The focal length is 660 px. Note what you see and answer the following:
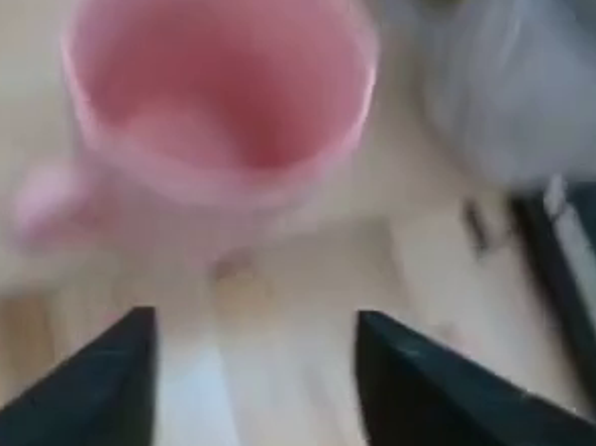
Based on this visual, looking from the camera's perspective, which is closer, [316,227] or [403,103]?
[316,227]

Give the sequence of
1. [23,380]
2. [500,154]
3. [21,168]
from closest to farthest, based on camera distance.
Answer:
1. [21,168]
2. [500,154]
3. [23,380]

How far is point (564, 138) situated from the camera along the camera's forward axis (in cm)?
26.7

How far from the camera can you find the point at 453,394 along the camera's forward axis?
7.6 cm

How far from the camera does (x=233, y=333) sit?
1.330 feet

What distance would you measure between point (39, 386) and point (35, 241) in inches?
7.31

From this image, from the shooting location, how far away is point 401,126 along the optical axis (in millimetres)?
308

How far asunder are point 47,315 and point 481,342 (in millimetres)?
280

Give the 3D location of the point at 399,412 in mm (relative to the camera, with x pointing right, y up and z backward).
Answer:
(13, -25, -88)

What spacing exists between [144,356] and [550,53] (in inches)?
7.78

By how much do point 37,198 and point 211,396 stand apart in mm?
188

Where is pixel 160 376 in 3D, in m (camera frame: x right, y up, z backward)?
(-0.082, -0.091, -0.383)

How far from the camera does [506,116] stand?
27.1 cm

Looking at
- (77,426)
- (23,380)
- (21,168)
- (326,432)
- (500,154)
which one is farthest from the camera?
(326,432)

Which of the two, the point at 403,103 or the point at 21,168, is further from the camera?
the point at 403,103

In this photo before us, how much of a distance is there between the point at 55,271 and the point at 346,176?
5.07 inches

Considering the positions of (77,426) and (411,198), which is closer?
(77,426)

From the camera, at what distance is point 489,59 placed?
262 mm

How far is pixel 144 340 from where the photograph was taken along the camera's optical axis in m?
0.09

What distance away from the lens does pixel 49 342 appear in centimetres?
37.0

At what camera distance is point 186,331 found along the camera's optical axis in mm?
397

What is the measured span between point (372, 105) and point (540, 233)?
0.741 ft

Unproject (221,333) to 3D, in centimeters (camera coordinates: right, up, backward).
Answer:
(-4.8, -6.9, -40.3)
